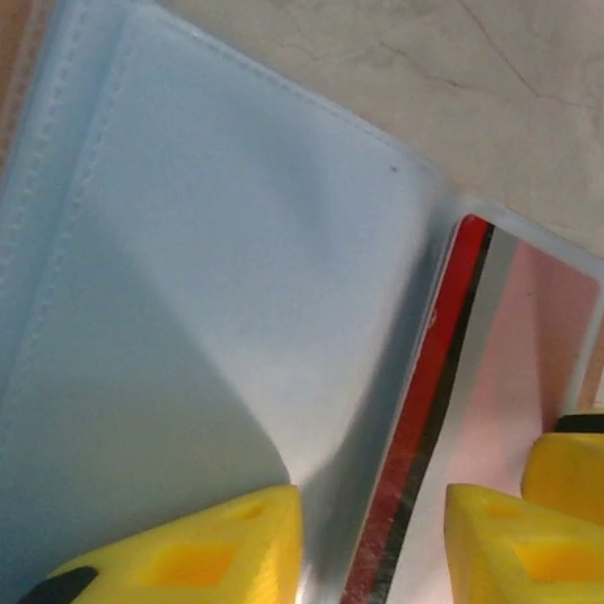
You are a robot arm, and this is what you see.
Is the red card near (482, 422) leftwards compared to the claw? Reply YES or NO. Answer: NO.
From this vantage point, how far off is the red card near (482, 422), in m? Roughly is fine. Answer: It's about 0.12 m away.
